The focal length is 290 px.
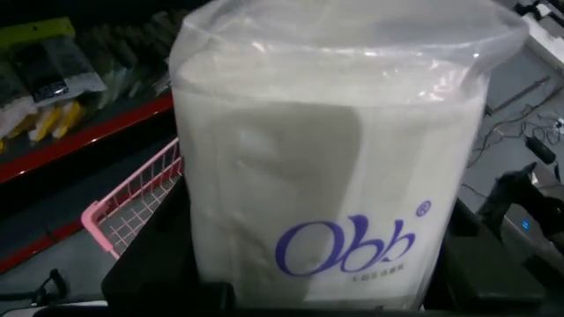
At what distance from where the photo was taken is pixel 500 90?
2.20m

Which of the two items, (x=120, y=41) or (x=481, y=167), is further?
(x=481, y=167)

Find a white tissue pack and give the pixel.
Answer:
(330, 151)

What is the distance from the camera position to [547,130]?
7.139ft

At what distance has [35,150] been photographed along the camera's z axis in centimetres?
69.6

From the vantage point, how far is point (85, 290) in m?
1.00

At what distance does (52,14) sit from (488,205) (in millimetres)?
2093

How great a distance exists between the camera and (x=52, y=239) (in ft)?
3.27

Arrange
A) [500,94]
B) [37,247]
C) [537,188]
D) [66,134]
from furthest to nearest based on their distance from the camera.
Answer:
[500,94]
[537,188]
[37,247]
[66,134]

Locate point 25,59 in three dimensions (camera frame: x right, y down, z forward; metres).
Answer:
(-0.593, -0.240, 0.675)

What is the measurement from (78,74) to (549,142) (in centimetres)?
290.8

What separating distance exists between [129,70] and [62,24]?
0.19m

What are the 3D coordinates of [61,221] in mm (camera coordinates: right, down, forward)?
(-744, 209, 986)

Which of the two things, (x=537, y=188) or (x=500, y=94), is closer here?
(x=537, y=188)

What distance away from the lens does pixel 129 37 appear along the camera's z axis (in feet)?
2.76

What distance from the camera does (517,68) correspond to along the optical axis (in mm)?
2365

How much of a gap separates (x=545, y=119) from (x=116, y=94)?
291.4 cm

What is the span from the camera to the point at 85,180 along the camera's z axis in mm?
1039
